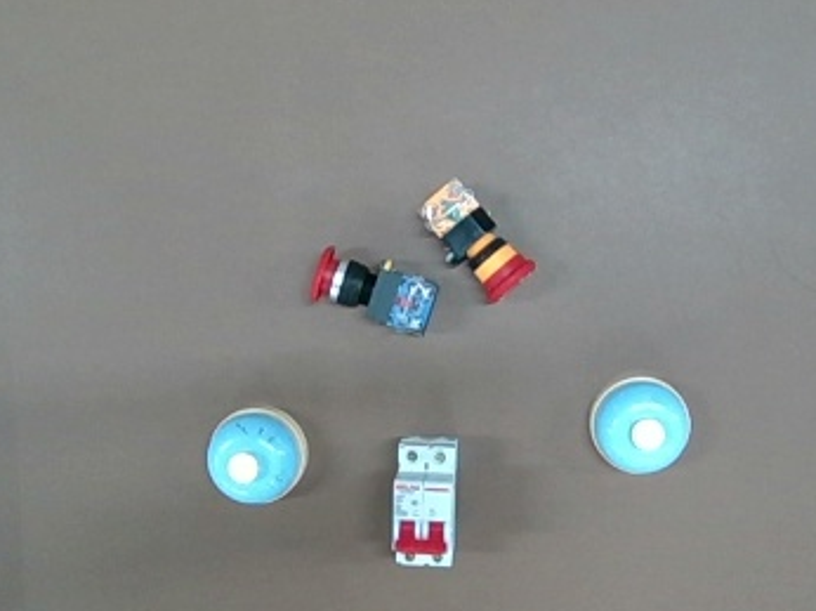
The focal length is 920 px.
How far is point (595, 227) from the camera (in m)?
0.594
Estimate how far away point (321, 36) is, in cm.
59.0
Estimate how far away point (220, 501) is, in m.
0.618
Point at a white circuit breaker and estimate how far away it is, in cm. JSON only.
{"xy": [423, 539], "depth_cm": 54.6}
